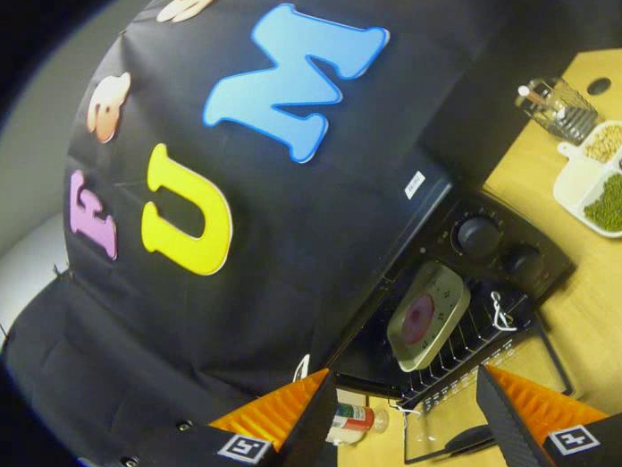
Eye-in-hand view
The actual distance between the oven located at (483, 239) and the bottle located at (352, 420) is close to 17 in.
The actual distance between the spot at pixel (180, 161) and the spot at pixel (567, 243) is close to 32 in.
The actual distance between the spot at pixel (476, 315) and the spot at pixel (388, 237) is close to 6 in.
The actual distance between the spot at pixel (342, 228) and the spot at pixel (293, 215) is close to 5 in.
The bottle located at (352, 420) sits 16 in from the camera.
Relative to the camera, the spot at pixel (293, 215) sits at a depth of 26 in.
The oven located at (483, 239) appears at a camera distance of 8 in.
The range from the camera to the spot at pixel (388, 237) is 12 in.
